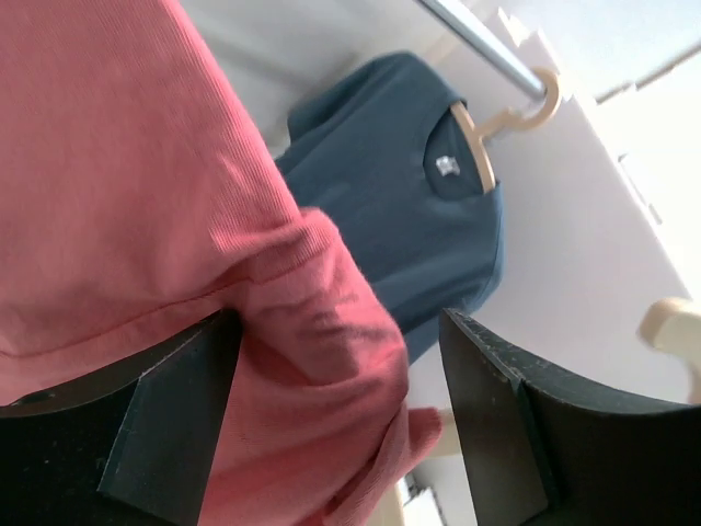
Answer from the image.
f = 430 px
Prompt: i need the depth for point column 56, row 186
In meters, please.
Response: 0.137

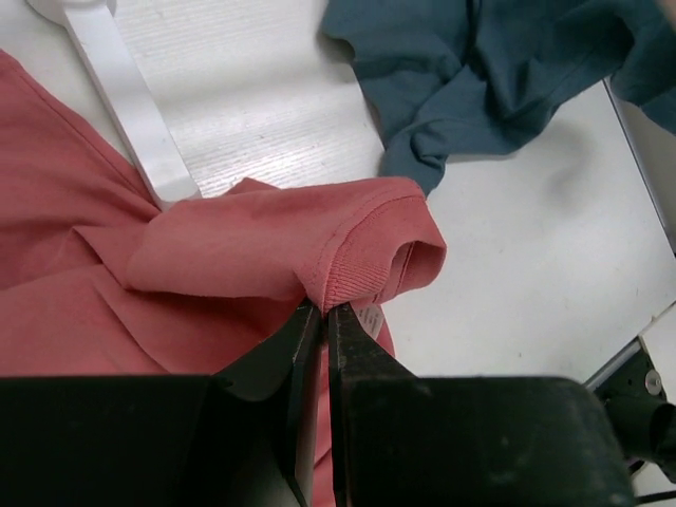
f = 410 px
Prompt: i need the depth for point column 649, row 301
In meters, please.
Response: 0.529

